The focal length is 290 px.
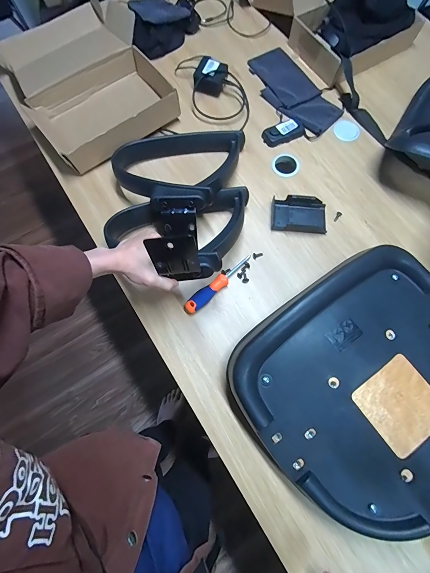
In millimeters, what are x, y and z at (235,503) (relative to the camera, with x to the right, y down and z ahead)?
(87, 905, 1199)

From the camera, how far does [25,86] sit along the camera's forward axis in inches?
32.95

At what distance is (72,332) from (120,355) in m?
0.263

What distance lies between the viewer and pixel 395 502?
454 mm

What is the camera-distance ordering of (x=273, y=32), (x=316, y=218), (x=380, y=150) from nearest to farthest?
(x=316, y=218), (x=380, y=150), (x=273, y=32)

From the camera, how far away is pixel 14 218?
1.669 metres

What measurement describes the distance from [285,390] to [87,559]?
1.164 ft

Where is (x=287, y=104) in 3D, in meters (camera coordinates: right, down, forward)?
(0.196, -0.494, 0.781)

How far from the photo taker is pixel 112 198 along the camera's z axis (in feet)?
2.323

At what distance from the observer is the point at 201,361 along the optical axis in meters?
0.589

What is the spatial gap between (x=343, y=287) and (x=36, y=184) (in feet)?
5.785

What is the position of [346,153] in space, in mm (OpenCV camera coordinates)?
(343, -349, 751)

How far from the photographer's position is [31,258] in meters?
0.371

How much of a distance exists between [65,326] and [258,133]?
121.8 centimetres

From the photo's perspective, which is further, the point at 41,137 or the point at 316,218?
the point at 41,137

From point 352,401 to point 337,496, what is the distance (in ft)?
0.488

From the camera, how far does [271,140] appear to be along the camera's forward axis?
2.453ft

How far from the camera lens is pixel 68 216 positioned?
64.73 inches

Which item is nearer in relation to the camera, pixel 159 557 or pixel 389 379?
pixel 159 557

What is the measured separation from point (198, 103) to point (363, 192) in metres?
0.507

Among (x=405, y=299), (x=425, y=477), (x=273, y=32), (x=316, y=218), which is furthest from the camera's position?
(x=273, y=32)

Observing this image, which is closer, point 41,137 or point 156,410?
point 41,137

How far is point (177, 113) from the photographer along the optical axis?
75.3 centimetres
